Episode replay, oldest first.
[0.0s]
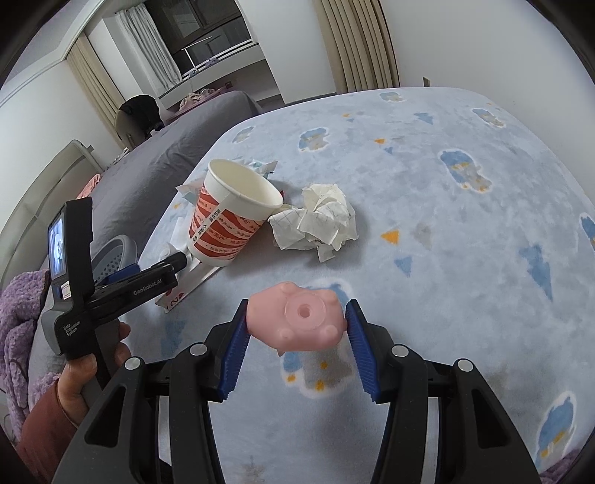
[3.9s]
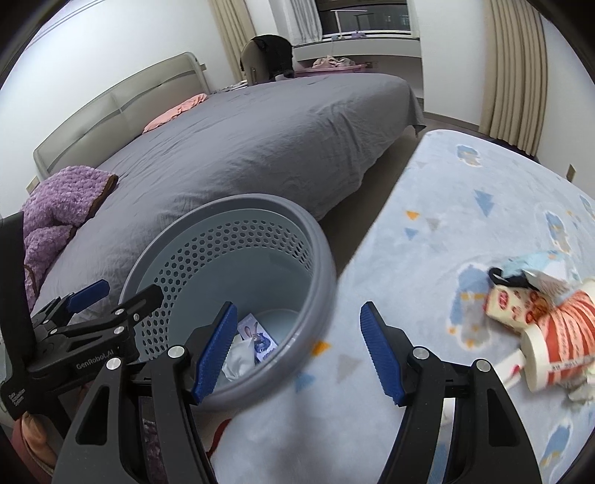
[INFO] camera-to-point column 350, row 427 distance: 122 mm
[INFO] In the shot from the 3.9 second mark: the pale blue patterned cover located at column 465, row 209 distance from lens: 223 mm
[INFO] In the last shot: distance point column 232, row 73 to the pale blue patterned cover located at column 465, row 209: 3048 mm
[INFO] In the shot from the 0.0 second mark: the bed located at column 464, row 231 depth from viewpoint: 160 mm
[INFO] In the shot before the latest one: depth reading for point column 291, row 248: 178 mm
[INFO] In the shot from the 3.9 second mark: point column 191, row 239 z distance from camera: 318 mm
